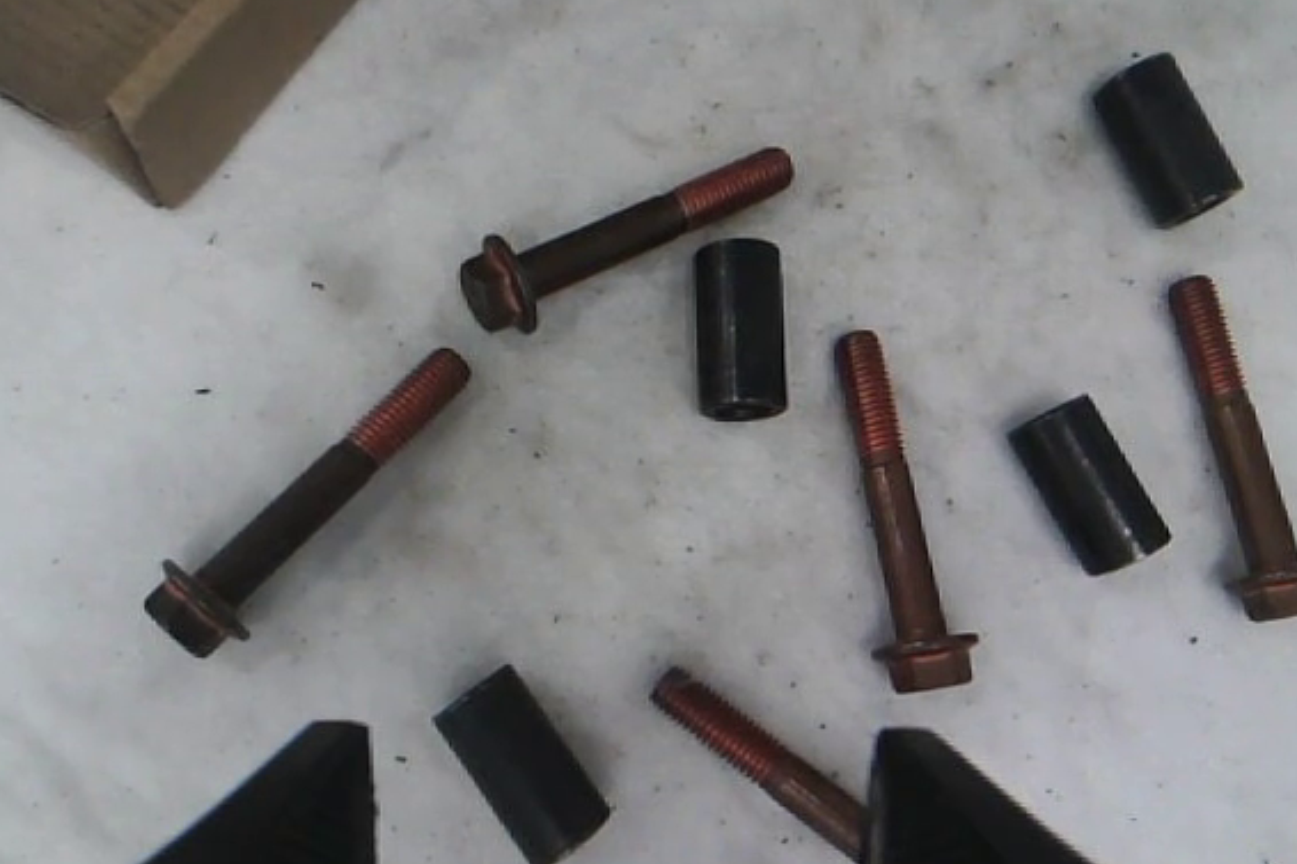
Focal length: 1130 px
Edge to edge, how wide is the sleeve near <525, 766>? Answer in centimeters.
My estimate is 1.7 centimeters.
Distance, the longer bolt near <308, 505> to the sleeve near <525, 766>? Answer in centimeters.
Estimated: 6.2 centimeters.
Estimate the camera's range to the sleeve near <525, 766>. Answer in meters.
0.201 meters.
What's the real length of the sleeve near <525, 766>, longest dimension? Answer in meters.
0.034 meters end to end.
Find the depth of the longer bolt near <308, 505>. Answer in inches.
Estimated at 8.3 inches.
